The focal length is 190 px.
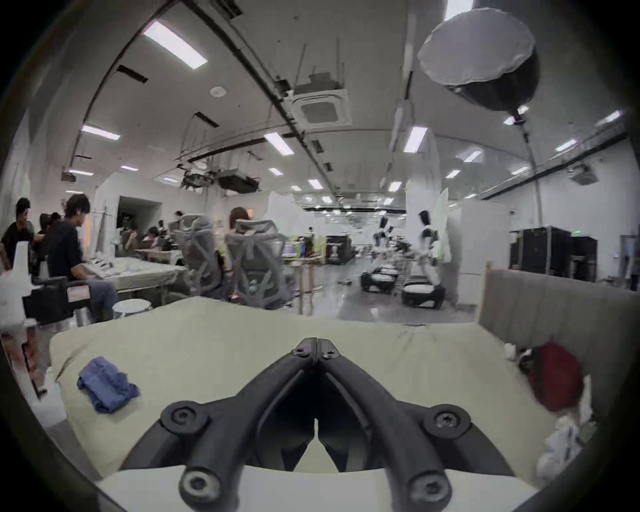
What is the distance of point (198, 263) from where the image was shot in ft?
5.110

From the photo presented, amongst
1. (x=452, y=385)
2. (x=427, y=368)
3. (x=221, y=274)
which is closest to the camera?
(x=452, y=385)

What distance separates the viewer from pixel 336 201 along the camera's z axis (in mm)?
7745

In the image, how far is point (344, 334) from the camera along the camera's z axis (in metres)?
0.872

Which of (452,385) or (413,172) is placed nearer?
(452,385)

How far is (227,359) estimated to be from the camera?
578 mm

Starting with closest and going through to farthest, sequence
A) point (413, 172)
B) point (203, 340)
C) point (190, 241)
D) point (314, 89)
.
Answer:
1. point (203, 340)
2. point (190, 241)
3. point (314, 89)
4. point (413, 172)

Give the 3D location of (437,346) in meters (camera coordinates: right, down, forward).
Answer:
(0.531, 0.409, 0.691)

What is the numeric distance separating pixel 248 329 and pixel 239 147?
5.538 meters

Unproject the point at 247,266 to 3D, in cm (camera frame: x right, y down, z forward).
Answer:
(-56.5, 8.0, 139.6)

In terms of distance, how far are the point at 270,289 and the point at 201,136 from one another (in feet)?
23.815

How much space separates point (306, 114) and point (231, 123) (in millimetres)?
3957

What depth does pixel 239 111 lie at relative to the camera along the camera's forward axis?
4.369 metres

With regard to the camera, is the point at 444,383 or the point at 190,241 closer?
the point at 444,383

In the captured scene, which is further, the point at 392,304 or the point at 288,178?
the point at 288,178

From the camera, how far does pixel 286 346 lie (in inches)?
28.87

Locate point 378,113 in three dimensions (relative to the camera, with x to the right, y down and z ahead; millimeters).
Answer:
(1684, -4148, 4366)

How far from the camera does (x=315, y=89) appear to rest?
88.34 inches

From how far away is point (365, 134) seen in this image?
18.116ft

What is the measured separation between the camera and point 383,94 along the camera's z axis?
353.5 centimetres

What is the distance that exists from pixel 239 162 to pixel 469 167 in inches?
360.71

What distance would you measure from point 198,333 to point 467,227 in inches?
136.85

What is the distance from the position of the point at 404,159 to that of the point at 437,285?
5.250m
